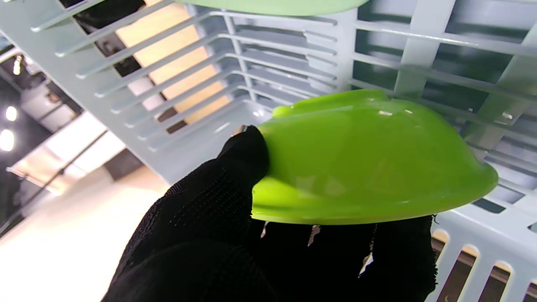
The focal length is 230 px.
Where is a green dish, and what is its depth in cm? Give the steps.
Location: (374, 162)
Endpoints: (270, 160), (471, 152)
Size in pixels = √((471 − 270)² + (160 − 152)²) = 201 px
True size ≈ 8.7 cm
Distance = focal length × true size ÷ size in pixels = 230 × 8.7 ÷ 201 = 10.0 cm
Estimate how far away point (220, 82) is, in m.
0.27
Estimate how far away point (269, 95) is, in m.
0.24
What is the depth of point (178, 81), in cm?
24.2
